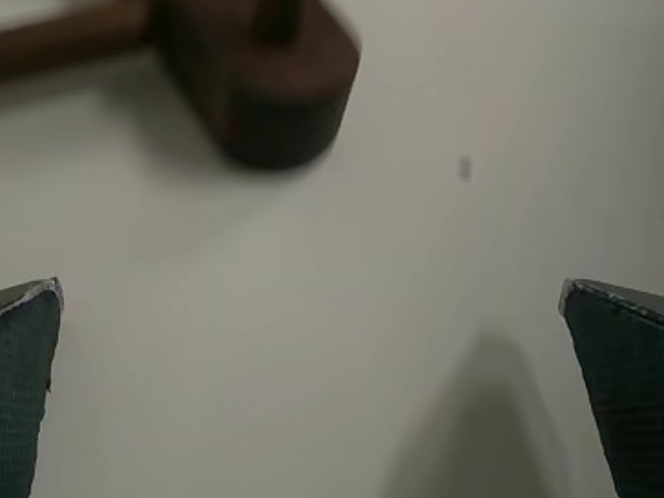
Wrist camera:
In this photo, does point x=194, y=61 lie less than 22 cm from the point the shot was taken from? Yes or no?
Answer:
yes
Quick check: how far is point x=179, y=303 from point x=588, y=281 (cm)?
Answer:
5.9 cm
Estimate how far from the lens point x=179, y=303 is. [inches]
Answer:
4.4 in
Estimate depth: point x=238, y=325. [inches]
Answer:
4.4 in
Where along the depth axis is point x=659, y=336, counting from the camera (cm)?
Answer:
8.3 cm
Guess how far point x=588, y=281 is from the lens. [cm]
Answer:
10.1 cm
